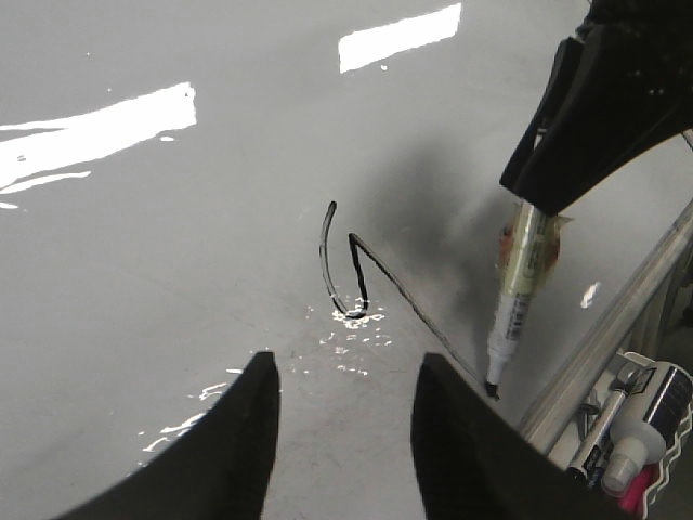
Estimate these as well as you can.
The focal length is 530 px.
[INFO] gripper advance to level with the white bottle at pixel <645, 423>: 24.9 centimetres
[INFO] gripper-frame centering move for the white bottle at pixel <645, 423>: 24.1 centimetres to the right, 21.6 centimetres down
